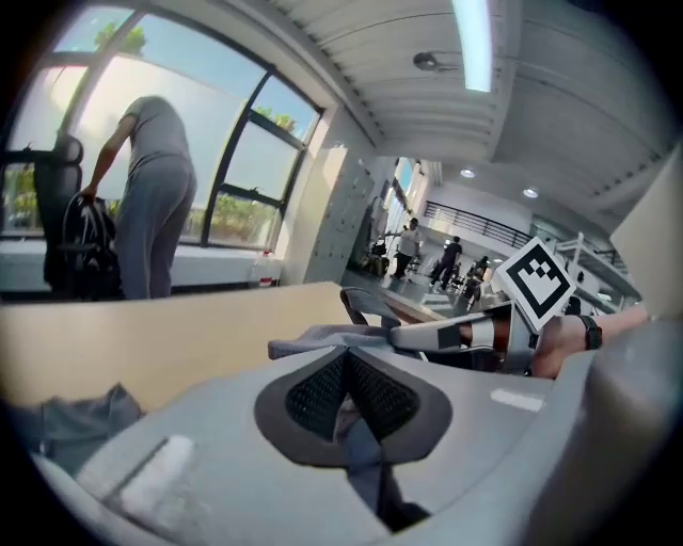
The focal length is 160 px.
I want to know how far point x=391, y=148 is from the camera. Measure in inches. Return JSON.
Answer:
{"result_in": 93.6}
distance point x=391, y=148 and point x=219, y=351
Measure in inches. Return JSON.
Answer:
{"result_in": 130.0}
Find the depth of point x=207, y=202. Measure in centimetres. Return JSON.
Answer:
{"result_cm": 124.7}
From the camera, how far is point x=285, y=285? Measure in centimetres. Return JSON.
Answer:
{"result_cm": 193.1}
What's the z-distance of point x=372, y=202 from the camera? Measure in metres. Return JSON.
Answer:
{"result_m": 2.866}
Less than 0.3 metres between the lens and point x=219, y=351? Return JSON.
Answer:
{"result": true}
